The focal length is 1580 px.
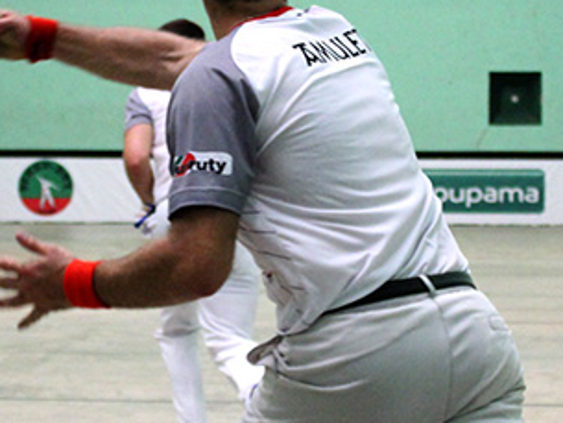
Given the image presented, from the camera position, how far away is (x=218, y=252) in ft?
7.70

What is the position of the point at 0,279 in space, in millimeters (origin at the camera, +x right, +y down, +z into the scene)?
(-445, 108, 2504)

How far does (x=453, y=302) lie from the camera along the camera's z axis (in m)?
2.49

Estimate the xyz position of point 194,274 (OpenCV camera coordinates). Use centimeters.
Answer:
(-13, 9, 234)

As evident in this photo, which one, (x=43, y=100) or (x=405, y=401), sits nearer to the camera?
(x=405, y=401)

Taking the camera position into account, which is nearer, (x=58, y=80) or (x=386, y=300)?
(x=386, y=300)

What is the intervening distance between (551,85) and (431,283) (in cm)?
1592

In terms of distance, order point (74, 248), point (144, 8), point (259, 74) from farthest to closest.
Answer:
point (144, 8), point (74, 248), point (259, 74)

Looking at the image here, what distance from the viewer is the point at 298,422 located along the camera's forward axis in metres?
2.47

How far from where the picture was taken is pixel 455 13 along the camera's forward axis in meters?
18.1

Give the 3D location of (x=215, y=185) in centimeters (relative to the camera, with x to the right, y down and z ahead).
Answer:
(-10, -4, 233)

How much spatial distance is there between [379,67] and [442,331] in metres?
0.48

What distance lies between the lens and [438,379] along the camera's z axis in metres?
2.44

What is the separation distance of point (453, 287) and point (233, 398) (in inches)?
186

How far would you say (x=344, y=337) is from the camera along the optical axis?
242 centimetres

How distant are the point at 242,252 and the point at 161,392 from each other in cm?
174

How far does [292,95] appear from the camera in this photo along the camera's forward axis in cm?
242

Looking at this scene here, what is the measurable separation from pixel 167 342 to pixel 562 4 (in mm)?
13322

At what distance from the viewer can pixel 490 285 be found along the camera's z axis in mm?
11770

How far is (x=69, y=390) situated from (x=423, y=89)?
11.6 metres

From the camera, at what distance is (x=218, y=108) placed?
2352 mm

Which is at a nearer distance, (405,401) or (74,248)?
(405,401)

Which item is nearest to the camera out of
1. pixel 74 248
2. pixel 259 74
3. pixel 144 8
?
pixel 259 74
